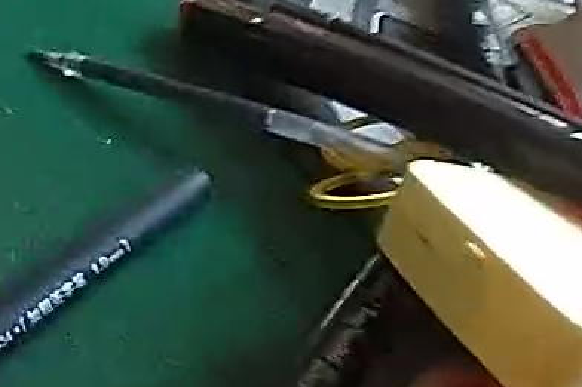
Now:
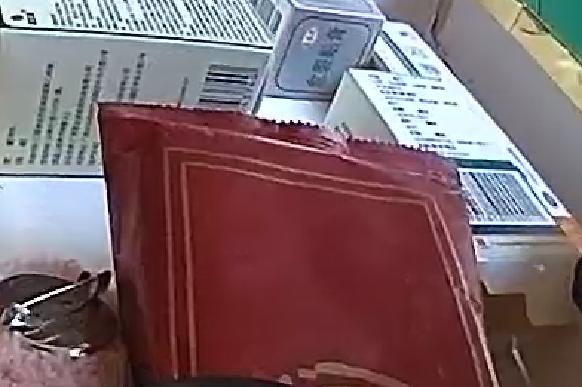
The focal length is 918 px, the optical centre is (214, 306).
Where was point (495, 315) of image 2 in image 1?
out of view
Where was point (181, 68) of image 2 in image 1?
out of view
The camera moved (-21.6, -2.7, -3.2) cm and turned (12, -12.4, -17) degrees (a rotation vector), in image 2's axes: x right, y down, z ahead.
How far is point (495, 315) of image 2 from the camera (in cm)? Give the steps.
Match in image 1: out of view, so can't triangulate
Depth ≈ 19.7 cm
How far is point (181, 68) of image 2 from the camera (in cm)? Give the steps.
Match in image 1: out of view, so can't triangulate
Depth ≈ 21.7 cm
